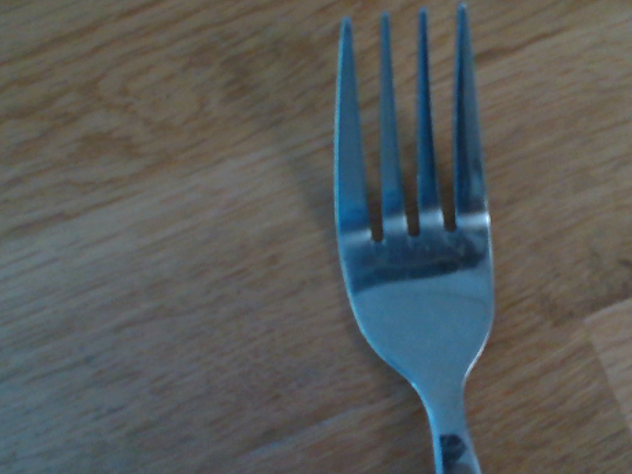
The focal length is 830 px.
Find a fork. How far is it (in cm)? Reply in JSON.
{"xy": [420, 289], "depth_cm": 14.6}
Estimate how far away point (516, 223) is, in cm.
15.2
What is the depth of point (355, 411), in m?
0.146
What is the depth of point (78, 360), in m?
0.145
